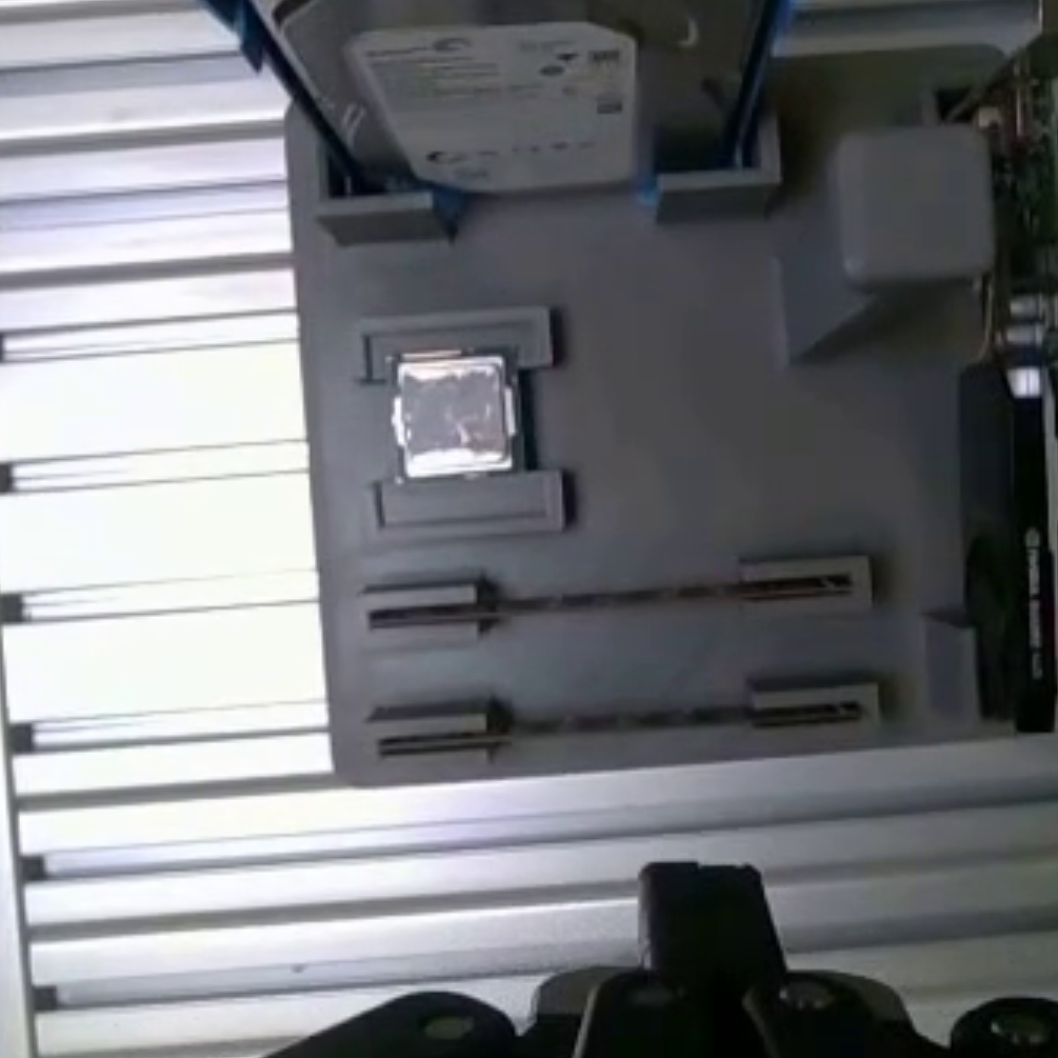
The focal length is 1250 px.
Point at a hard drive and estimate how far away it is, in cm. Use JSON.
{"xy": [503, 64], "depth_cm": 26.7}
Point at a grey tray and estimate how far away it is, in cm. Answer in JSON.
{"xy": [645, 380], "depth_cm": 36.8}
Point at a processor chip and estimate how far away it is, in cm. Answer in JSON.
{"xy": [450, 418], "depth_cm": 35.6}
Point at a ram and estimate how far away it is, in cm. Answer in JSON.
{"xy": [620, 721], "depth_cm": 37.0}
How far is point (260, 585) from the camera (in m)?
0.38
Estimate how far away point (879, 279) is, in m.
0.24
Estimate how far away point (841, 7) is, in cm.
37.5
